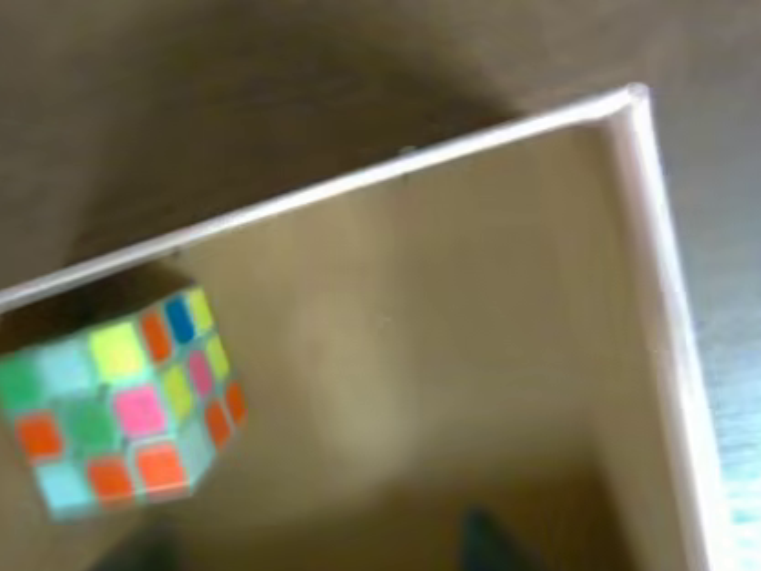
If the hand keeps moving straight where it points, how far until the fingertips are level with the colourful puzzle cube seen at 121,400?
That'd be 8.3 centimetres.

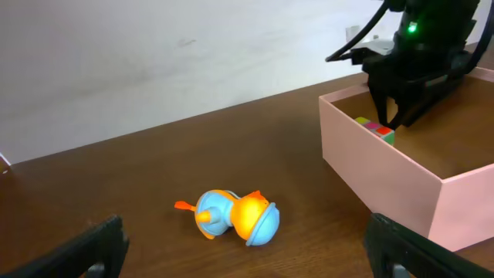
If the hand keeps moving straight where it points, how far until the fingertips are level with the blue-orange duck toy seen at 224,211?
That'd be 14.3 centimetres.

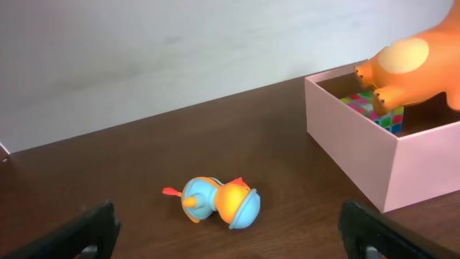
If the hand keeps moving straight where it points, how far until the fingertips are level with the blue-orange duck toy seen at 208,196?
That'd be 14.4 centimetres.

